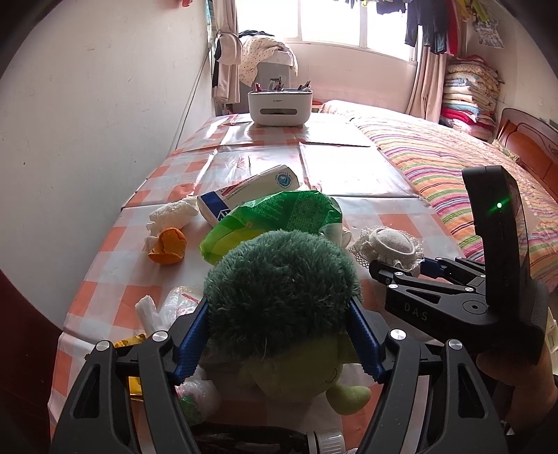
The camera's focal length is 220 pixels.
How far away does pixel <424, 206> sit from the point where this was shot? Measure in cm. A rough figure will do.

around 32 cm

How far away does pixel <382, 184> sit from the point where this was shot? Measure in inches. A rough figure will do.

around 14 in

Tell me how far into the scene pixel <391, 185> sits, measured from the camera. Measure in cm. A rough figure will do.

around 36 cm

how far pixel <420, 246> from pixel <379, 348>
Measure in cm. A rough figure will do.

around 17 cm

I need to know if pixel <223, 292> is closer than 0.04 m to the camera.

no

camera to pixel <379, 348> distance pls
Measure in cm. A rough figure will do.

around 7 cm

